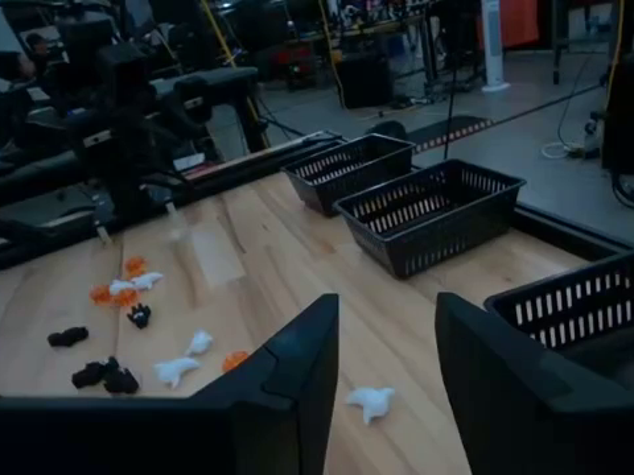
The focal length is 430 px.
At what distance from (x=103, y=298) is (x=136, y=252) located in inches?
4.46

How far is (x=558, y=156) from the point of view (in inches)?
94.09

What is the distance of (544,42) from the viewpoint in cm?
426.2

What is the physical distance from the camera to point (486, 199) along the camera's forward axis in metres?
0.370

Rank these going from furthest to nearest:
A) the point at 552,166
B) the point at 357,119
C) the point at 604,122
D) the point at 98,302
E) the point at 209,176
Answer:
the point at 357,119 > the point at 552,166 > the point at 604,122 > the point at 209,176 > the point at 98,302

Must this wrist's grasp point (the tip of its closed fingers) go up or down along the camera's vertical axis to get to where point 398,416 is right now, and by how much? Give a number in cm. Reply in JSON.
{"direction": "down", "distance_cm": 9.1}

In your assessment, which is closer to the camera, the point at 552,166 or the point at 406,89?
the point at 552,166

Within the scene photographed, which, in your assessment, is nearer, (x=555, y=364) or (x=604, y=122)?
(x=555, y=364)

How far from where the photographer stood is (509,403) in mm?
66

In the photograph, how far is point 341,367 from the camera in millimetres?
312

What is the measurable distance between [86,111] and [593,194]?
210.9 centimetres

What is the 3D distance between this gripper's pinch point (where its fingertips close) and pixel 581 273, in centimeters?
21.2

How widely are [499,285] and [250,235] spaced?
31.9 cm

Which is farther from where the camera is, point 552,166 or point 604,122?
point 552,166

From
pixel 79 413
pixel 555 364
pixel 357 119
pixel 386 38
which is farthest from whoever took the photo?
pixel 386 38

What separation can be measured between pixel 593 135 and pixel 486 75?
169.5 cm

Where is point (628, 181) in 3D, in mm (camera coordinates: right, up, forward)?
(1483, 268, 1938)

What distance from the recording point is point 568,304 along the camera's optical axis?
26.2 cm

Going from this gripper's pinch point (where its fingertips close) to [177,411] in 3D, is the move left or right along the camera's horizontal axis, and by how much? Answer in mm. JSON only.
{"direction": "left", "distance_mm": 30}

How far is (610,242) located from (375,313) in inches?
7.83

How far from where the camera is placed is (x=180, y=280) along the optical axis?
49.3 centimetres

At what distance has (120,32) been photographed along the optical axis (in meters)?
0.578

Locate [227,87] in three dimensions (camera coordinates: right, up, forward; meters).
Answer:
(-0.227, 0.386, 1.126)

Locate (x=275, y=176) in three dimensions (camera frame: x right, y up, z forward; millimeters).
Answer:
(-70, 106, 755)

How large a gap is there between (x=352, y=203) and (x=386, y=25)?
4.304 meters

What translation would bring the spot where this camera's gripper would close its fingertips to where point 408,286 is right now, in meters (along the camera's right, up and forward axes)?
(0.063, -0.025, 0.267)

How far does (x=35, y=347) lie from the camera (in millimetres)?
444
